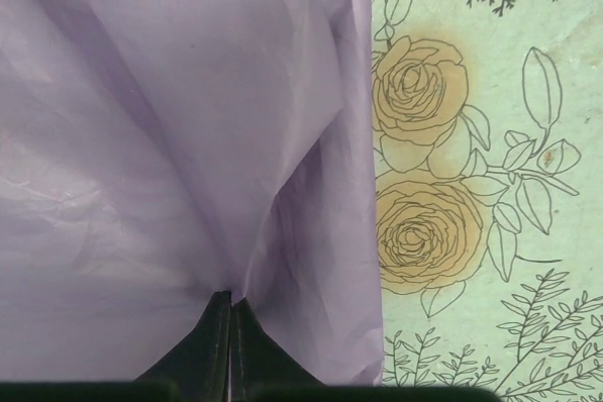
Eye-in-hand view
find the forward offset of the paper located at 62,151 from the fingertips along the tool axis
Reply in plain English.

Along the gripper's pointing direction, the paper located at 62,151 lies ahead of the fingertips by 28 millimetres.

What left-right shift would put the TCP in line with the paper located at 62,151? Reply in plain English.

In the left-right direction, the paper located at 62,151 is displaced from the claw by 53 millimetres left.

